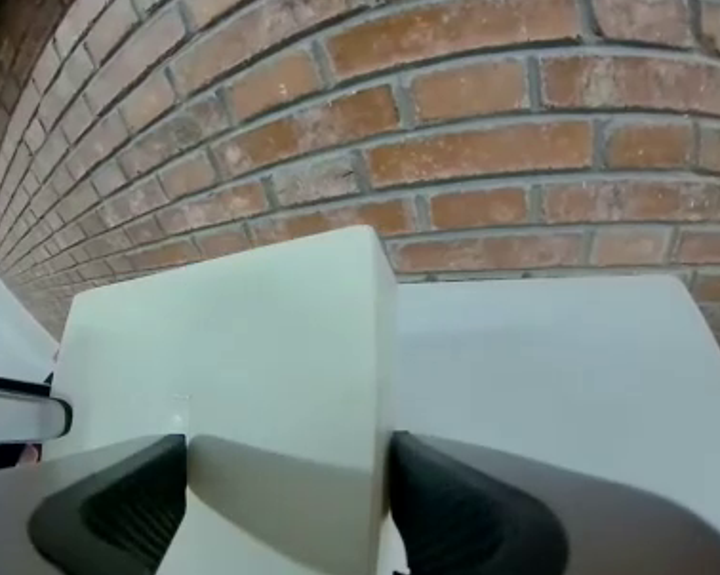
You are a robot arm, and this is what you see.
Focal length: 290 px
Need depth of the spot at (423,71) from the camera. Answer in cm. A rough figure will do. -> around 24 centimeters
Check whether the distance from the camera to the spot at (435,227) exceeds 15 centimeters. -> yes
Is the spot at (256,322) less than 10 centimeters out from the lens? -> yes
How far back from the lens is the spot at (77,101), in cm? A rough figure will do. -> around 28 centimeters
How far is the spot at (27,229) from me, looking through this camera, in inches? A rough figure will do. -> around 21 inches
